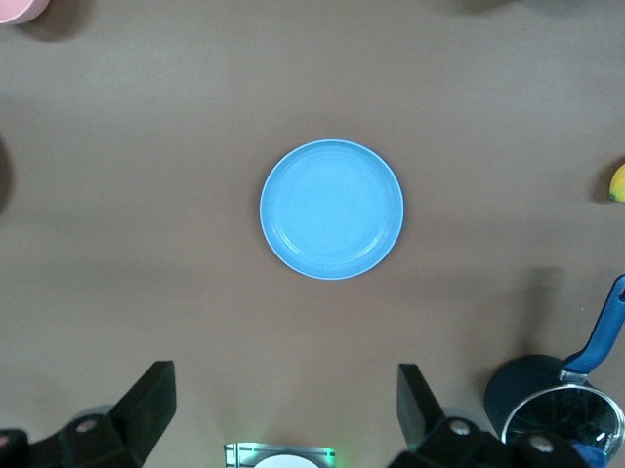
Fingertips to the blue plate at (330, 199), what's the distance? Roughly is fine. 386 millimeters.
